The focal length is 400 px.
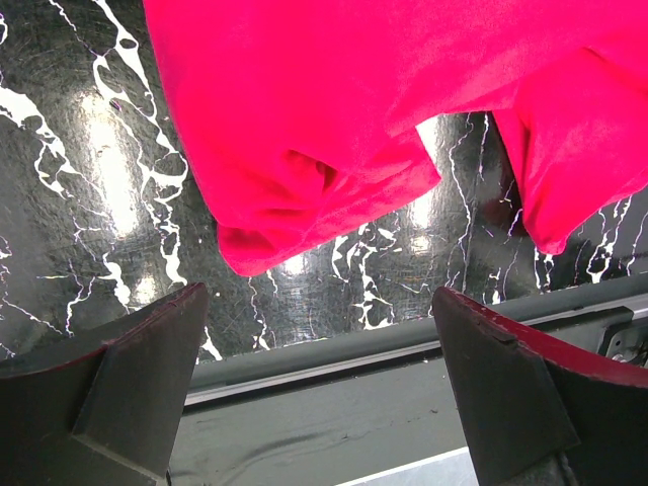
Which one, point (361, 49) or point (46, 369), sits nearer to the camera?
point (46, 369)

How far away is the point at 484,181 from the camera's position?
27.9 cm

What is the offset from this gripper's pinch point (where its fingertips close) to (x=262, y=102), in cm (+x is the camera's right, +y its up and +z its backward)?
(-2.6, 8.2, -2.3)

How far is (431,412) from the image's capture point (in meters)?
0.354

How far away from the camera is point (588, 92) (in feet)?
0.835

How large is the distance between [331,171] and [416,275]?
13.2 cm

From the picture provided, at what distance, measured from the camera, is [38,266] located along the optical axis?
221mm

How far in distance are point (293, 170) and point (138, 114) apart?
92mm

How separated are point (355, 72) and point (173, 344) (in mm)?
143

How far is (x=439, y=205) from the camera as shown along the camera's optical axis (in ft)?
0.907

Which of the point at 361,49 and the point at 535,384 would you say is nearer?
the point at 535,384

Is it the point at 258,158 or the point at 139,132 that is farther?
the point at 139,132

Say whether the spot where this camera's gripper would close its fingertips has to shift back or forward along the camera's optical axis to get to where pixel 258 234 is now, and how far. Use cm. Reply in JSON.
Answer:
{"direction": "forward", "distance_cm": 6.7}

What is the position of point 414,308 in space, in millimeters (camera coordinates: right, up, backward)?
(69, -48, -306)

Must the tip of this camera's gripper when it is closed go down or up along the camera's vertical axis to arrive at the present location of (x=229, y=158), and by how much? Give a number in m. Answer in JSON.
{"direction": "up", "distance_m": 0.060}

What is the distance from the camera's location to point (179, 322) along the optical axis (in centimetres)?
12.2

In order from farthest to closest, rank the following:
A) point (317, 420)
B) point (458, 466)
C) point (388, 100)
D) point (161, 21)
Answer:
point (458, 466), point (317, 420), point (388, 100), point (161, 21)

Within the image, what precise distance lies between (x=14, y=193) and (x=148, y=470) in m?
0.176

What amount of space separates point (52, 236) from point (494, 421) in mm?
232

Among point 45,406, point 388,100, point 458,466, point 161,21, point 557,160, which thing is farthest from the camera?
point 458,466

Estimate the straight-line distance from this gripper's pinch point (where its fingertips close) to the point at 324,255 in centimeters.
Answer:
11.9

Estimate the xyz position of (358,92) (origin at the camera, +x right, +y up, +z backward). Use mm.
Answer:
(16, 73, -186)

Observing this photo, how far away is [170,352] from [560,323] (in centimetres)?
36.8

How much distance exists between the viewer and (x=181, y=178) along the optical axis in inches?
8.79

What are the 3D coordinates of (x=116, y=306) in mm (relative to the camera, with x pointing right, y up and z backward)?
(-129, -37, -242)

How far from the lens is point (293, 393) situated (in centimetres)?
30.5

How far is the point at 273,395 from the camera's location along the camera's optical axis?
11.87 inches
